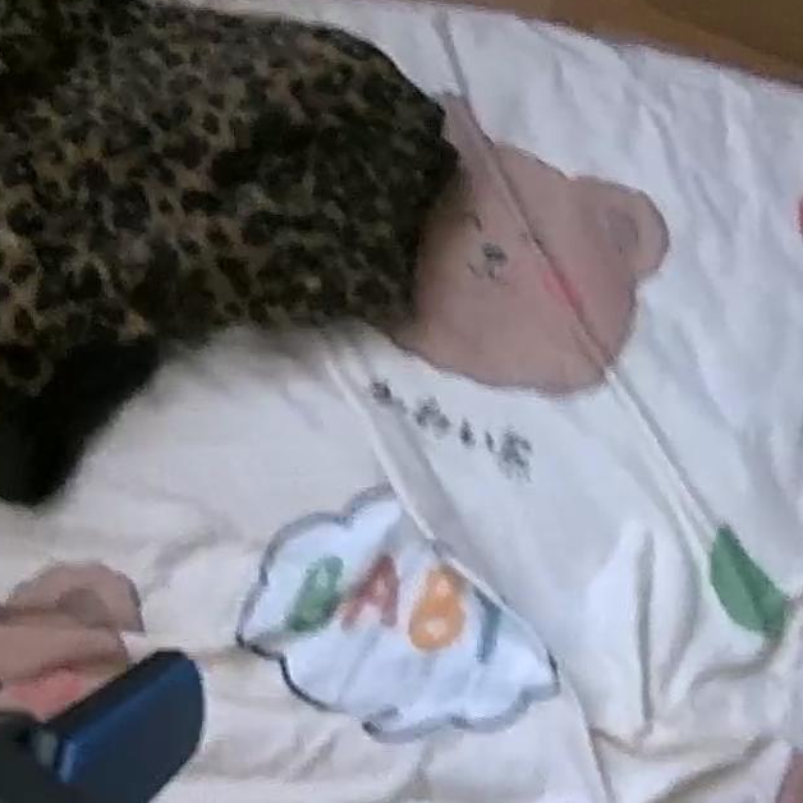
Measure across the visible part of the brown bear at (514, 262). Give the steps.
True size ~ 14.0 cm
Endpoints: (430, 225), (635, 315)
Size in pixels = sqrt((635 - 430)**2 + (315 - 225)**2) = 224 px
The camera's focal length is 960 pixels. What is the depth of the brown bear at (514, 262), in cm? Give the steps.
Depth = focal length * true size / size in pixels = 960 * 14.0 / 224 = 60.0 cm
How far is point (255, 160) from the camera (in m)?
0.520
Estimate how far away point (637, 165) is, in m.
0.625
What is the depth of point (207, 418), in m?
0.534
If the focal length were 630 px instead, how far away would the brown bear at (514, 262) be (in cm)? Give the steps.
Depth = focal length * true size / size in pixels = 630 * 14.0 / 224 = 39.4 cm
